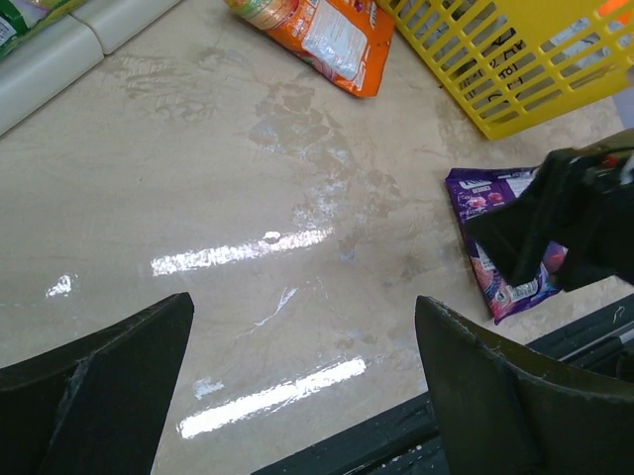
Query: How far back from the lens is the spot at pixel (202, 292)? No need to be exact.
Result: 0.30 m.
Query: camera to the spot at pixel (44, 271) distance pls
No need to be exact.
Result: 0.26 m.
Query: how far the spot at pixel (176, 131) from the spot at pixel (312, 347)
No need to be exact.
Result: 0.21 m.
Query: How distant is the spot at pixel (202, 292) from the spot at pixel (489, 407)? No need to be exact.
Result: 0.25 m.
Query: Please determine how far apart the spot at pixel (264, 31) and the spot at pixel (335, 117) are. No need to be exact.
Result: 0.10 m.
